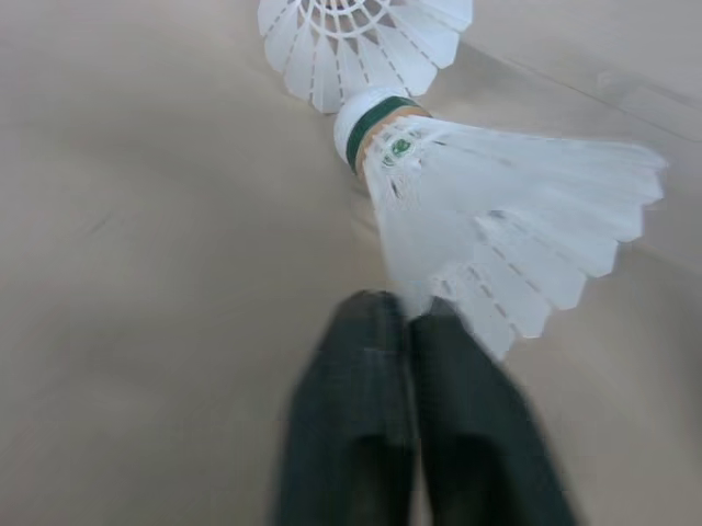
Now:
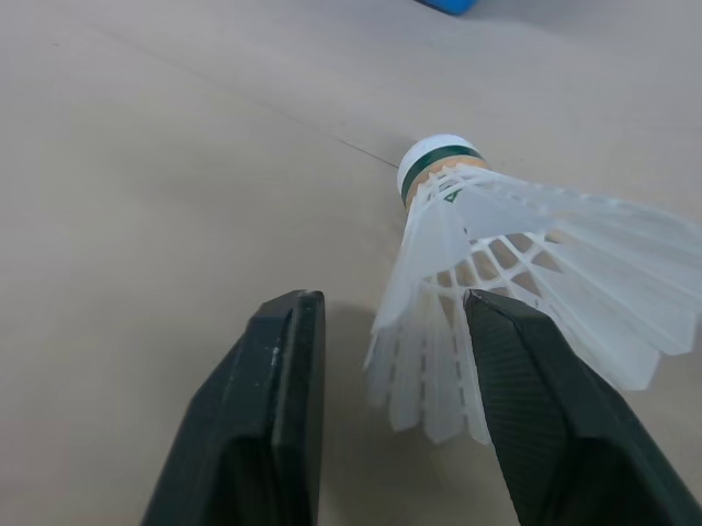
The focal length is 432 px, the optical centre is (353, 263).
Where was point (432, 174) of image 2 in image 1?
moved
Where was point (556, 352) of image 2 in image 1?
on the gripper
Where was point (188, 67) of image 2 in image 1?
out of view
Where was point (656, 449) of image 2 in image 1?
on the gripper
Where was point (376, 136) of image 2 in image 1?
out of view
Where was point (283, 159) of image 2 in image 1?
out of view
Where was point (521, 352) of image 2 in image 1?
on the gripper
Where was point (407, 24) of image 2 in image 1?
out of view
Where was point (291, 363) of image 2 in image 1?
on the gripper
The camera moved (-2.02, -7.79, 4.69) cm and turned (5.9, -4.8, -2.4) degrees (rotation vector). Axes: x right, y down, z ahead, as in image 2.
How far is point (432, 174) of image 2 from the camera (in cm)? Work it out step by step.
Match in image 1: it moved, so can't triangulate
Depth by eye ≈ 11.4 cm
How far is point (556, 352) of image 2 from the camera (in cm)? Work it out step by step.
Match in image 1: it moves with the camera, so can't triangulate
Depth by eye ≈ 6.7 cm
